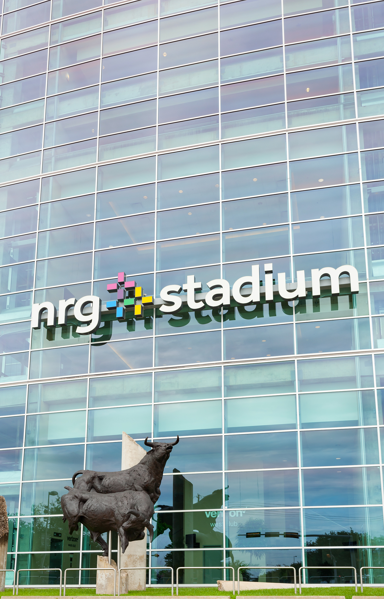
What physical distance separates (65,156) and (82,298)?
7.65 meters

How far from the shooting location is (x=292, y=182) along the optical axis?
2614cm

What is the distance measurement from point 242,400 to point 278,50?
15.5 metres

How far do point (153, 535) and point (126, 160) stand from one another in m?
15.9

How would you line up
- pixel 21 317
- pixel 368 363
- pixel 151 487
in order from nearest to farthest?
pixel 151 487
pixel 368 363
pixel 21 317

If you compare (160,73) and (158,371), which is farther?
(160,73)

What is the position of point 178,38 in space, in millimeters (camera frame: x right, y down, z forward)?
(-631, -12257, 29953)

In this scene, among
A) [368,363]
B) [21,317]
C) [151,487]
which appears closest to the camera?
[151,487]

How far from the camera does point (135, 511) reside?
16156mm

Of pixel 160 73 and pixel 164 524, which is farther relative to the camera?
pixel 160 73

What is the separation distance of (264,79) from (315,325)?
1135 centimetres

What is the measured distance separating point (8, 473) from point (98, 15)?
2245 centimetres

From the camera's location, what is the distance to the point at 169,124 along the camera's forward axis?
94.1ft

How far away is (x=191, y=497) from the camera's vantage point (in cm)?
2331

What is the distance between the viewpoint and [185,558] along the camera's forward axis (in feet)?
73.8

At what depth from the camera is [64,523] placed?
944 inches

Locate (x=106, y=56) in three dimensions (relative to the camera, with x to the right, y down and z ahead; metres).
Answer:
(-4.17, -11.88, 31.14)

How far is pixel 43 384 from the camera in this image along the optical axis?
26625 mm

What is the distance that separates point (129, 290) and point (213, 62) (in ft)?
36.9

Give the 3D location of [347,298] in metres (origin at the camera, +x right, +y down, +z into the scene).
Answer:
(5.86, -0.02, 23.98)

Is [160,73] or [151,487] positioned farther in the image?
[160,73]

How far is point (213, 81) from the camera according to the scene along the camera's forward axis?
2864 cm

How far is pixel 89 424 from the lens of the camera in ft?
83.4
